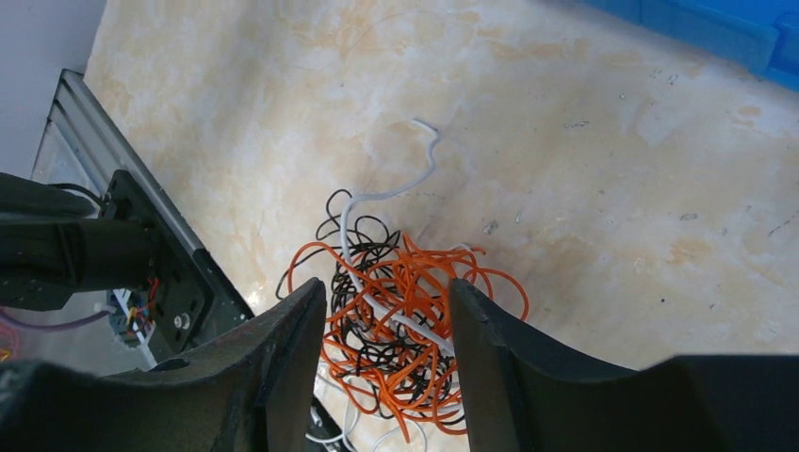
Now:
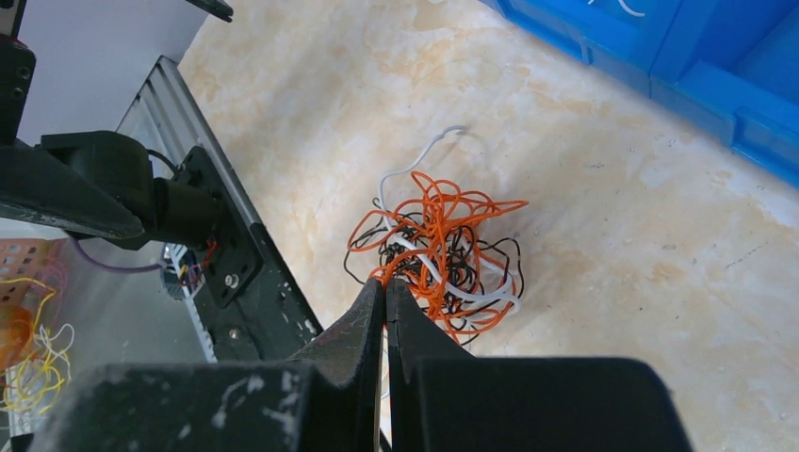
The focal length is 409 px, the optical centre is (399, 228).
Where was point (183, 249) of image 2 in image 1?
[125, 290]
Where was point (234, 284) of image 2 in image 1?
[185, 325]
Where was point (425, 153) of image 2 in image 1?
[369, 138]
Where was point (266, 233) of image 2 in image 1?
[211, 259]
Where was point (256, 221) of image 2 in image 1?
[198, 247]
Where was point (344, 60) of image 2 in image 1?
[259, 41]
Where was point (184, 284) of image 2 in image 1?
[136, 330]
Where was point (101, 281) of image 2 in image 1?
[51, 337]
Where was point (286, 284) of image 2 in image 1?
[243, 316]
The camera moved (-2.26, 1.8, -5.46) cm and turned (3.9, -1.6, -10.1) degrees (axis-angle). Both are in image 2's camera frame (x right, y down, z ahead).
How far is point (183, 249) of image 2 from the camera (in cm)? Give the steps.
In image 1: (125, 290)
Lens distortion: small
Corrected for the turn = (125, 290) rotated by (-3.9, 1.6, 10.1) degrees = (130, 269)
Shift in x = 130 - 183 = -53 px
Pixels from centre = 130 - 399 = -269 px
Depth = (focal length * move right - pixels from centre * move ahead) / shift = (409 * (-2.26) - (-269) * (-5.46)) / (-53) = (-924.34 - 1468.74) / (-53) = -2393.08 / (-53) = 45.2 cm
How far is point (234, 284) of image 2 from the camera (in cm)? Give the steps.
In image 1: (185, 325)
Lens distortion: small
Corrected for the turn = (185, 325) rotated by (-3.9, 1.6, 10.1) degrees = (180, 315)
Shift in x = 180 - 234 = -54 px
Pixels from centre = 180 - 399 = -219 px
Depth = (focal length * move right - pixels from centre * move ahead) / shift = (409 * (-2.26) - (-219) * (-5.46)) / (-54) = (-924.34 - 1195.74) / (-54) = -2120.08 / (-54) = 39.3 cm
